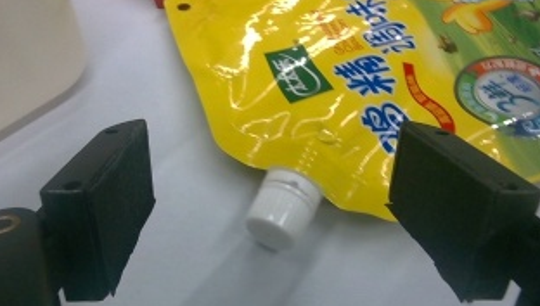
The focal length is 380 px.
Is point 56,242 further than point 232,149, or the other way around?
point 232,149

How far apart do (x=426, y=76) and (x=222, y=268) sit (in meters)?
0.118

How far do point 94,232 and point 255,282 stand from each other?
7.2cm

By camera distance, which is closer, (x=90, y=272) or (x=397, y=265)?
(x=90, y=272)

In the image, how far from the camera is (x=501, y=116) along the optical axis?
157mm

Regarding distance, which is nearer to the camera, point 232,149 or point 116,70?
point 232,149

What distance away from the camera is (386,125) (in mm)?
154

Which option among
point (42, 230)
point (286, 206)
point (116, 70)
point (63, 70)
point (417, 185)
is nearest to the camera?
point (42, 230)

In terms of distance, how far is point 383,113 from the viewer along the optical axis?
0.511 ft

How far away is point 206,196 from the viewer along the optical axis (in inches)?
5.77

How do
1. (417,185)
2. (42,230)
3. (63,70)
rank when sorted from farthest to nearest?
(63,70), (417,185), (42,230)

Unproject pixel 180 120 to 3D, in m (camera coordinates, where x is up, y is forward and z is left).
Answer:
(0.014, 0.165, 0.040)

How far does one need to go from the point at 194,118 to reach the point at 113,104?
37 mm

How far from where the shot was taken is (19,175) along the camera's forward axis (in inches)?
5.60

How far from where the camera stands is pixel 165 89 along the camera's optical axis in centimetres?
17.4

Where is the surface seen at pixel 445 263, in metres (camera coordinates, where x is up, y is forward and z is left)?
(-0.025, 0.087, -0.040)

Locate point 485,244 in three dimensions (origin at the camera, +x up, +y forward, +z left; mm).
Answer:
(-19, 78, -43)

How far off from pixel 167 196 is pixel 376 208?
0.079 meters

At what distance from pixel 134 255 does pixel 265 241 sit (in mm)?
47

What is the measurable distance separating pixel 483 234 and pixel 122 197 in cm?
7.8

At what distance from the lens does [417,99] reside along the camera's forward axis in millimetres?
162

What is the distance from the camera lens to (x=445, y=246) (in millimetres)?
87

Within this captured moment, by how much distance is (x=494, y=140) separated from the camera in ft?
0.496
